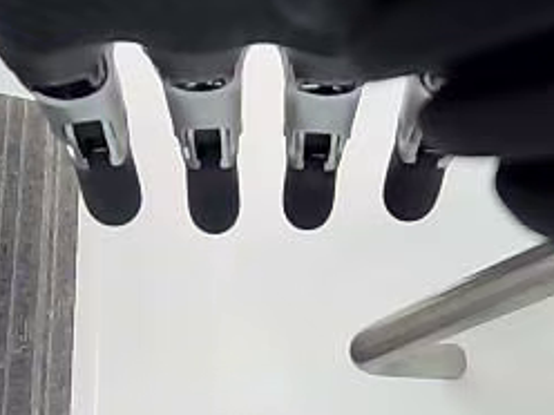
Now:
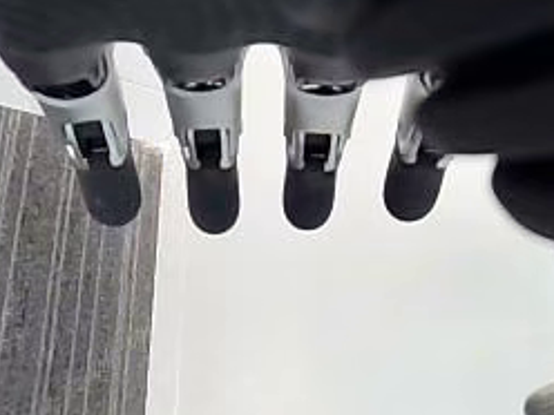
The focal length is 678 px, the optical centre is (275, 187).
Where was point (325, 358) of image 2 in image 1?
[225, 320]
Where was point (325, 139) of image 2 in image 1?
on the gripper
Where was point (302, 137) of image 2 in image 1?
on the gripper
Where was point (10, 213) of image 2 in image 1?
out of view
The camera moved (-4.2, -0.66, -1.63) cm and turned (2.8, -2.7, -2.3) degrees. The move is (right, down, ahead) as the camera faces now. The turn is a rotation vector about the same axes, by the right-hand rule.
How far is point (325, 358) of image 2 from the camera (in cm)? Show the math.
Match in image 1: (225, 320)
Lens distortion: small
With the camera's turn undone = (225, 320) rotated by (-2.8, 2.7, 2.3) degrees = (251, 353)
Disparity in x = 251 - 325 = -74 px
Pixels from centre = 251 - 275 = -24 px
Depth = (focal length * move right - pixels from centre * move ahead) / disparity = (678 * (-4.2) - (-24) * (-1.63)) / (-74) = (-2847.6 - 39.12) / (-74) = -2886.72 / (-74) = 39.0 cm
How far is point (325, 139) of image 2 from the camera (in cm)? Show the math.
Match in image 1: it moves with the camera, so can't triangulate
Depth ~ 14.5 cm
